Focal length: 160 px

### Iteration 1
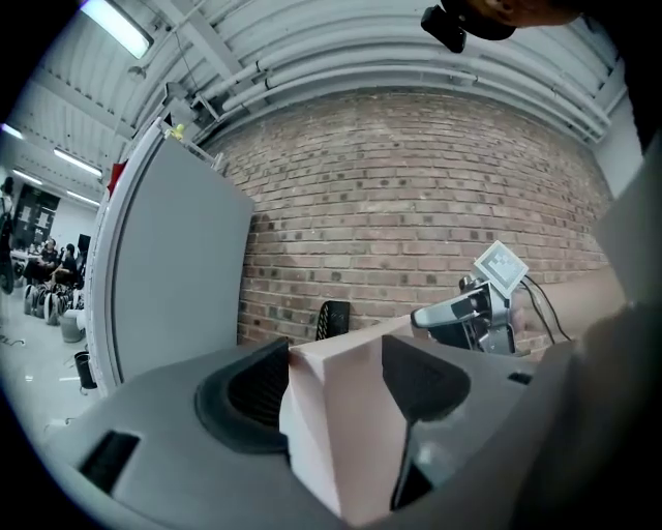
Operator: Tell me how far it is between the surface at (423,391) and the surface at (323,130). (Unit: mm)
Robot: around 1111 mm

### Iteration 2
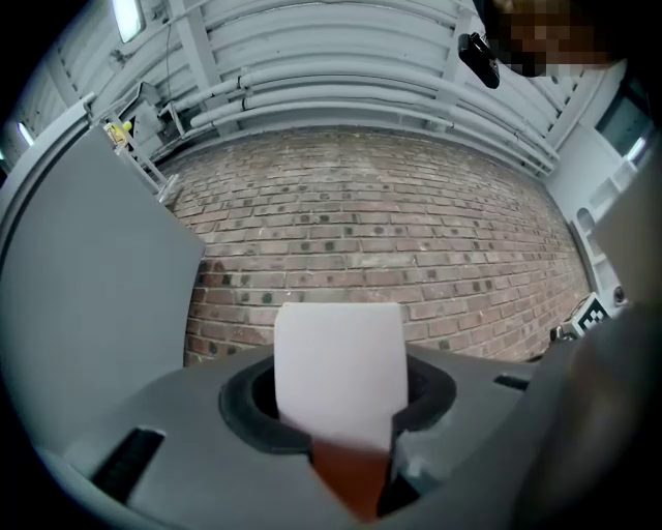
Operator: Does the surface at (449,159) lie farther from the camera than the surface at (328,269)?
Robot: yes
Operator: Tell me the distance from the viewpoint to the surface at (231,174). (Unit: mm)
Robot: around 712 mm
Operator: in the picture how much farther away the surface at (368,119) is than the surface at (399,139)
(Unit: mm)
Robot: around 138 mm
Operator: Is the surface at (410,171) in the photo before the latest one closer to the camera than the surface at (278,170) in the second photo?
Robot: yes
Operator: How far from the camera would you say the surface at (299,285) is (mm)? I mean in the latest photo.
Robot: around 475 mm
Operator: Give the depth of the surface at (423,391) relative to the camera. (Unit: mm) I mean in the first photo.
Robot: around 40 mm
